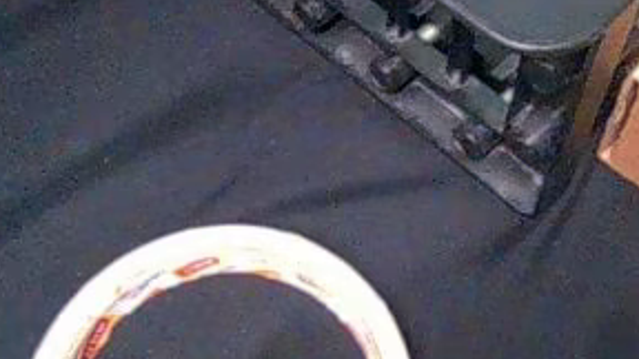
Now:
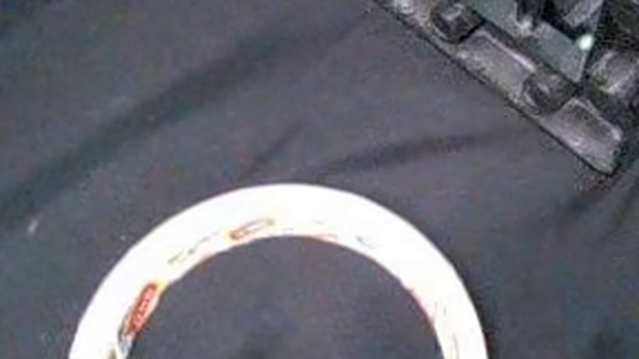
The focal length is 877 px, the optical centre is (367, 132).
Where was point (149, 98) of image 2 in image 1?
[105, 142]
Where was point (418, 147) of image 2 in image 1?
[356, 189]
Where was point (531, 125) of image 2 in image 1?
[460, 170]
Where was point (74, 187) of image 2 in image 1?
[32, 225]
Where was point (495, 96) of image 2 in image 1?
[428, 143]
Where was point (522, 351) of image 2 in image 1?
out of view
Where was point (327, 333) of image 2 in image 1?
out of view
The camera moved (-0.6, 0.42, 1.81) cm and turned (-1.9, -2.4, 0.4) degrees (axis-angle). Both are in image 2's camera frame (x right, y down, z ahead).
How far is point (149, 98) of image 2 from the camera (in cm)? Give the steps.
Same point in image 1: (105, 142)
Lens distortion: small
With the camera's turn undone = (105, 142) rotated by (1.9, 2.4, -0.4) degrees = (144, 115)
Parallax in y = 115 - 98 = 17 px
Pixels from centre = 115 - 132 = -17 px
Depth = (focal length * move down - pixels from centre * move ahead) / parallax = (877 * 0.42 - (-17) * 1.81) / 17 = (368.34 - (-30.77)) / 17 = 399.11 / 17 = 23.5 cm
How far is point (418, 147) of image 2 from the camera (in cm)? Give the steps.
Same point in image 1: (356, 189)
Lens distortion: small
With the camera's turn undone = (356, 189) rotated by (1.9, 2.4, -0.4) degrees = (393, 160)
Parallax in x = 393 - 418 = -25 px
Pixels from centre = 393 - 367 = 26 px
Depth = (focal length * move right - pixels from centre * move ahead) / parallax = (877 * (-0.6) - 26 * 1.81) / (-25) = (-526.2 - 47.06) / (-25) = -573.26 / (-25) = 22.9 cm
